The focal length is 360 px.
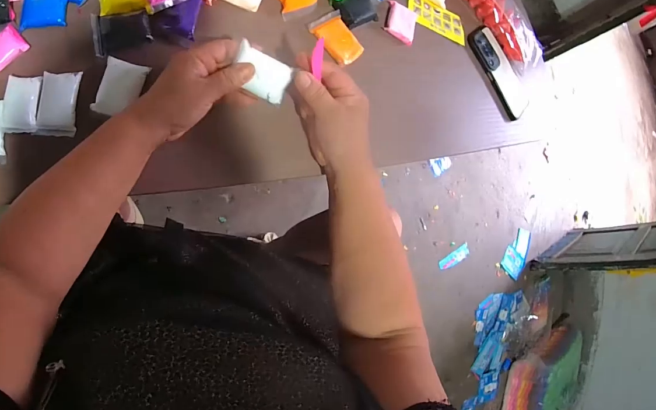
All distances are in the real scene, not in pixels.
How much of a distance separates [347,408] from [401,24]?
47.9cm

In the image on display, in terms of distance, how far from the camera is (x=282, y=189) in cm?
106.6

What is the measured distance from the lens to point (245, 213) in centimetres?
102.1

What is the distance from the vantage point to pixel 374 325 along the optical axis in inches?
14.17

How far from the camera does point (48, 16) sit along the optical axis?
27.1 cm

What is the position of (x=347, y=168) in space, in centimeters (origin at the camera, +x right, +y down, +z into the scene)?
(2.0, -3.7, 37.0)

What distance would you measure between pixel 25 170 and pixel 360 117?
366mm

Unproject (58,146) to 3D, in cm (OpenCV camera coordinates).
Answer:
(-27.8, -5.2, 29.3)

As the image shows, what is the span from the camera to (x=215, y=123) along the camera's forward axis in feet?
1.303

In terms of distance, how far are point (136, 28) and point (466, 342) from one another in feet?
5.231

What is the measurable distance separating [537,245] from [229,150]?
172.2 cm

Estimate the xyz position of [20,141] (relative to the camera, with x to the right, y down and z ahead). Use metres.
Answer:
(-0.320, -0.055, 0.271)

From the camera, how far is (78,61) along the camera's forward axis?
0.299 metres

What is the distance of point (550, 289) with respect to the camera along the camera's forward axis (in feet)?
5.254

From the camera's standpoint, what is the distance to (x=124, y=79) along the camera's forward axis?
0.311m

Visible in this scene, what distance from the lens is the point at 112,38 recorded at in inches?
12.17

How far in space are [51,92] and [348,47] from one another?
361 mm
